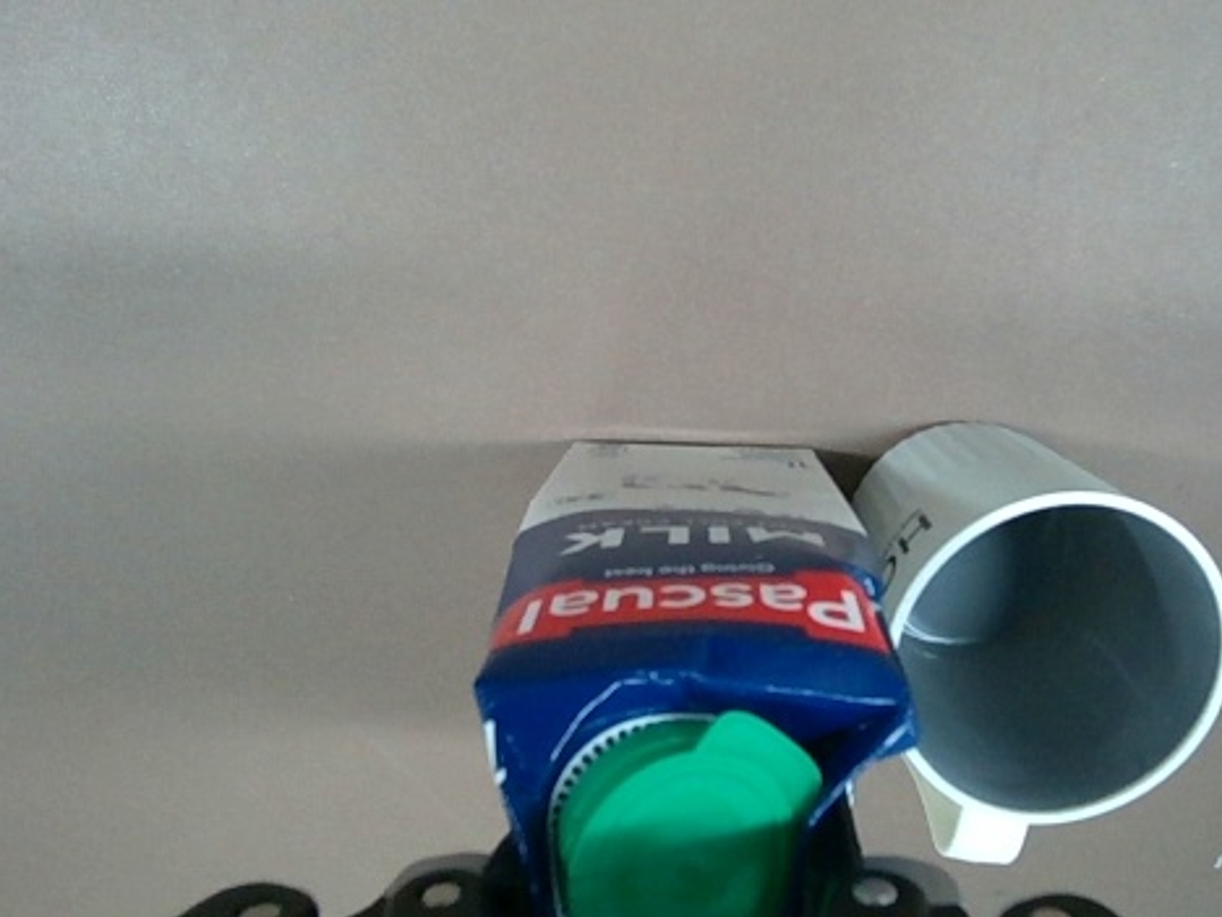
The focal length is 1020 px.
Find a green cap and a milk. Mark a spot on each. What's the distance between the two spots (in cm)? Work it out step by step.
Green cap: at (682, 850), depth ≈ 12.2 cm
Milk: at (682, 664), depth ≈ 13.2 cm
Gap in the image plane ≈ 2.1 cm
Depth gap = 13.2 - 12.2 = 1.0 cm
Total distance = sqrt(gap in the image plane^2 + depth gap^2) = sqrt(2.1^2 + 1.0^2) = 2.3 cm
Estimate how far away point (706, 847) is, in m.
0.122
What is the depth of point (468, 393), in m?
0.305
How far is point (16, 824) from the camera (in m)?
0.334
